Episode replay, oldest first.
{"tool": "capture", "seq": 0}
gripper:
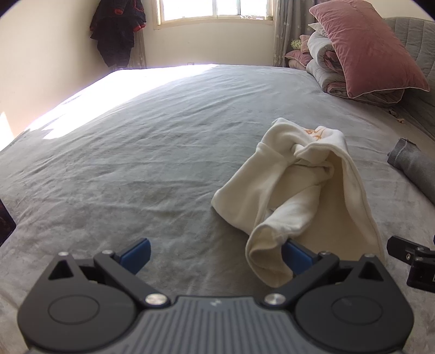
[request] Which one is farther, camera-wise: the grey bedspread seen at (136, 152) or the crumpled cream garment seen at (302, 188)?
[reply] the grey bedspread
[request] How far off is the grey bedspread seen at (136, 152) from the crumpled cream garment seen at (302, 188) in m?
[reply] 0.341 m
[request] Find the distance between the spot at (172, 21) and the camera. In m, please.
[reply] 1.778 m
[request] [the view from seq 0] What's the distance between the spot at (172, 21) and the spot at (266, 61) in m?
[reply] 1.254 m
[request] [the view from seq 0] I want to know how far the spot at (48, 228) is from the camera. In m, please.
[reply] 0.252 m
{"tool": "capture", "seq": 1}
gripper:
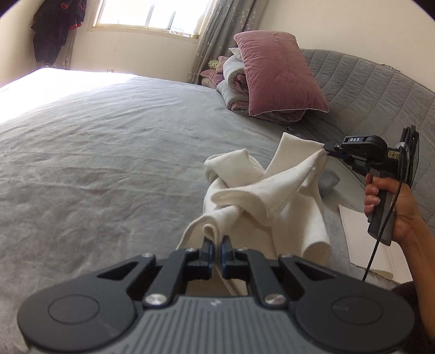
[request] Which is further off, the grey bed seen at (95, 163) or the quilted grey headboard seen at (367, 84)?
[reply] the quilted grey headboard
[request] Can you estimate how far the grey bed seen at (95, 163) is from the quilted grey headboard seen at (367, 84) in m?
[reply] 1.286 m
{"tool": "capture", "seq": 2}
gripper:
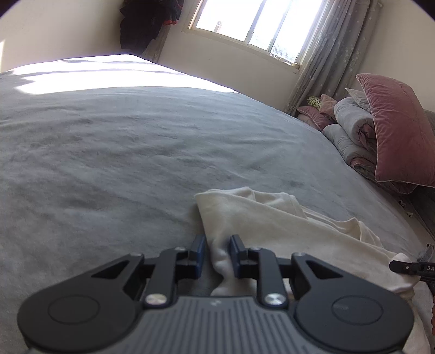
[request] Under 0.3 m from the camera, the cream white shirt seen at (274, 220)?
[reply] yep
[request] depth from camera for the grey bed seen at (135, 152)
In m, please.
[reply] 0.234 m
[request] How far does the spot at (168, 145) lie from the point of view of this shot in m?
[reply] 0.277 m
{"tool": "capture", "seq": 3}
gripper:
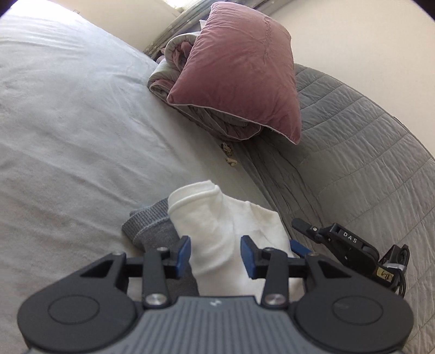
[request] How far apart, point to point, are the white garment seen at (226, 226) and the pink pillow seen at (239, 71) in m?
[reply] 0.468 m
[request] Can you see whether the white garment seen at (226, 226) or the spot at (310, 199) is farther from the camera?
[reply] the spot at (310, 199)
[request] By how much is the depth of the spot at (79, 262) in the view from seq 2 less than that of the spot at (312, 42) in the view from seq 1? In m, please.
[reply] 1.117 m
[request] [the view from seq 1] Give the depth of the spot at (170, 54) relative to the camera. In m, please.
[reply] 2.047 m
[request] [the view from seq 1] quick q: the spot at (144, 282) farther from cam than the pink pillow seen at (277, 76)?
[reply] nope
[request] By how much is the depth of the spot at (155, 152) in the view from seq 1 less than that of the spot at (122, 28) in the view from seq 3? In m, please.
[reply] 0.922 m
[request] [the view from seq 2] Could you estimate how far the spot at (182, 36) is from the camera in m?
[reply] 1.854 m
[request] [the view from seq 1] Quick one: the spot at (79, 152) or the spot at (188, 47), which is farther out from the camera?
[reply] the spot at (188, 47)
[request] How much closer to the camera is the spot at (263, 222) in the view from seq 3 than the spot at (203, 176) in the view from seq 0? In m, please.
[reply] 0.058 m
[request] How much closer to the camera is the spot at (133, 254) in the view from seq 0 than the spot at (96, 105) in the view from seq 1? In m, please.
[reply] 0.503 m
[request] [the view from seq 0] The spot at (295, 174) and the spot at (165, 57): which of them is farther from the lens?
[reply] the spot at (165, 57)
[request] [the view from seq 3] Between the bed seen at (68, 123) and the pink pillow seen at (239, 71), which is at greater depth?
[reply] the pink pillow
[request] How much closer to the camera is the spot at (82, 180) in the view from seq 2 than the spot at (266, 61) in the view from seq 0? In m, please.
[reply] 1.832 m
